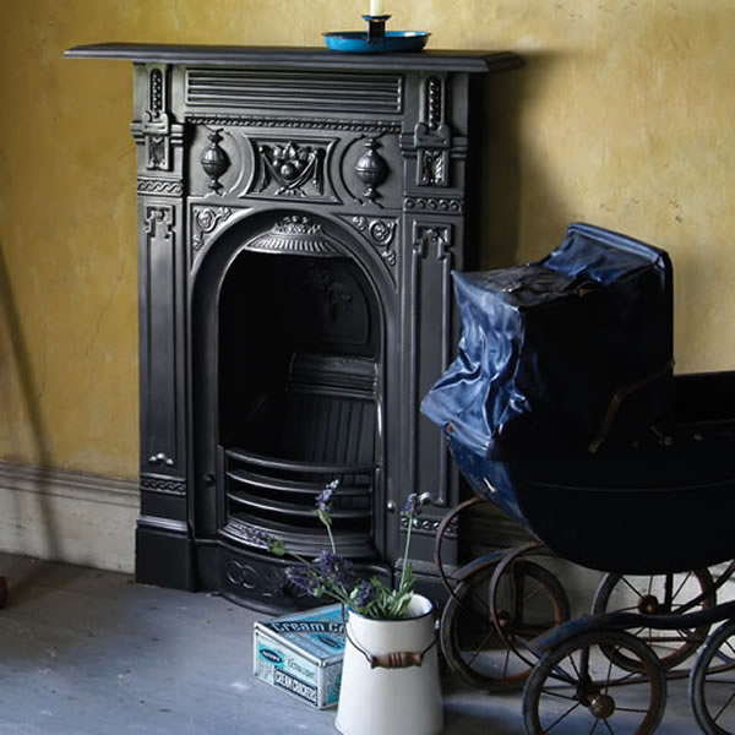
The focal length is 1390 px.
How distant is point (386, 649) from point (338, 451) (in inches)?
37.9

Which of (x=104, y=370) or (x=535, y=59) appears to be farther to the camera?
(x=104, y=370)

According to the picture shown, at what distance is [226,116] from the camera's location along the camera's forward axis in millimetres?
3799

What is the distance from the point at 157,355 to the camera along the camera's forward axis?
4.04m

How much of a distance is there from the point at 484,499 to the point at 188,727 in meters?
0.90

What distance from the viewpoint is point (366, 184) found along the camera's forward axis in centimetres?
370

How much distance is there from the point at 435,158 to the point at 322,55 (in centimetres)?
39

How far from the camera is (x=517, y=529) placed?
3.85 m

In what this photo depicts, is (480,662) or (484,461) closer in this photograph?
(484,461)

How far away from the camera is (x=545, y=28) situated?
11.8ft

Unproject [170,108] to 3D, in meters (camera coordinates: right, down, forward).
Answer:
(-0.54, -0.72, 3.85)

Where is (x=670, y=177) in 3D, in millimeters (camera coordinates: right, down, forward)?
(770, -484, 3541)

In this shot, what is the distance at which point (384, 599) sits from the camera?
3332 mm

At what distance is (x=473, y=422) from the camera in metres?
3.01

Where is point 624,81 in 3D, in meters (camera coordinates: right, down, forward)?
(0.65, -0.73, 3.54)

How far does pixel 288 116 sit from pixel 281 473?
1.06 meters

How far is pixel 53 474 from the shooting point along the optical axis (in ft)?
14.4

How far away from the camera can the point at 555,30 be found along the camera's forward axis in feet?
11.7

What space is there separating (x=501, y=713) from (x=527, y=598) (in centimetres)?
36

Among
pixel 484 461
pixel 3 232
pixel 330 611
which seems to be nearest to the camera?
pixel 484 461

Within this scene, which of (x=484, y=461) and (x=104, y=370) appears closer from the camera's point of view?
(x=484, y=461)

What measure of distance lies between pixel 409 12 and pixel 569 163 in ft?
1.94

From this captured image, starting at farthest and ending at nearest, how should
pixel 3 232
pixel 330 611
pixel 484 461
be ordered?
1. pixel 3 232
2. pixel 330 611
3. pixel 484 461
